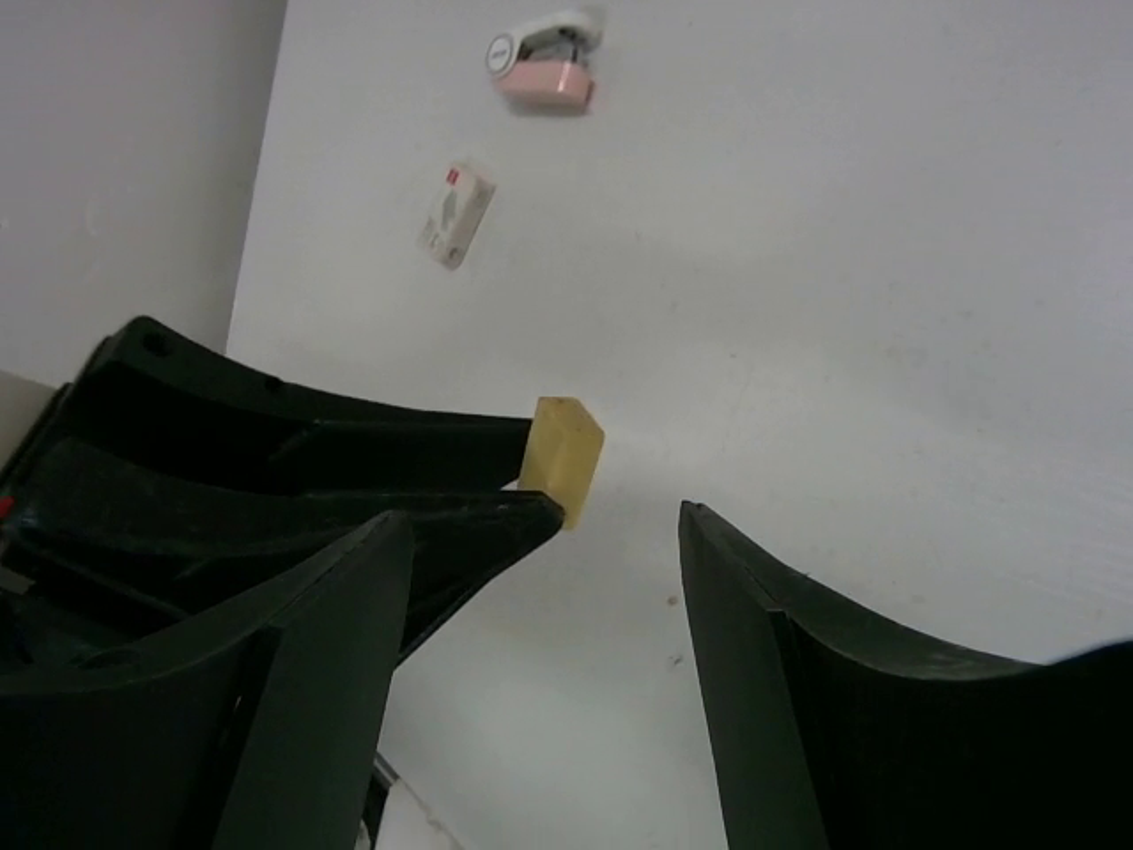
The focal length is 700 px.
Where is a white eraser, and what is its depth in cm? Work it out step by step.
Position in the image: (462, 202)
Edge pixels: (435, 259), (475, 170)
Span in the image = √((475 - 435)² + (259 - 170)²) = 98 px
Physical span ≈ 5.7 cm
Distance = focal length · physical span / span in the image = 700 · 5.7 / 98 = 40.7 cm
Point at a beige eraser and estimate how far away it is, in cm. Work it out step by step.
Position in the image: (563, 441)
Edge pixels: (550, 496), (576, 399)
Span in the image = √((576 - 550)² + (496 - 399)²) = 100 px
Physical span ≈ 2.8 cm
Distance = focal length · physical span / span in the image = 700 · 2.8 / 100 = 19.6 cm
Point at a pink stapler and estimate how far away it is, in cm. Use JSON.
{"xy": [537, 61], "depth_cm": 36.4}
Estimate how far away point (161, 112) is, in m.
0.615
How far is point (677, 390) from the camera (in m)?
0.323
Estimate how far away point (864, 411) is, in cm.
26.7
